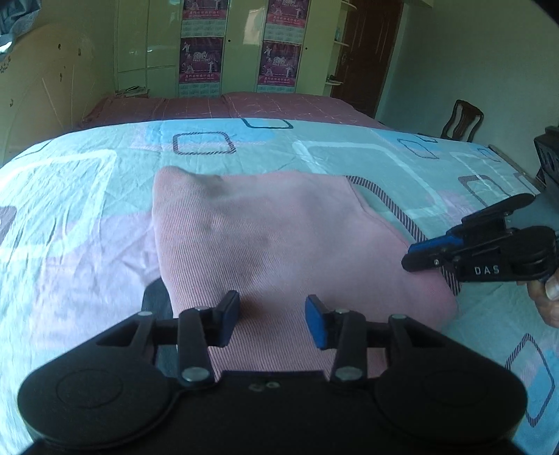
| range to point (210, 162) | 0.373 meters |
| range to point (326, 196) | 0.298 meters |
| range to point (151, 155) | 0.364 meters |
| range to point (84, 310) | 0.165 meters |
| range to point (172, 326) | 0.094 meters |
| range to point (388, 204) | 0.365 meters |
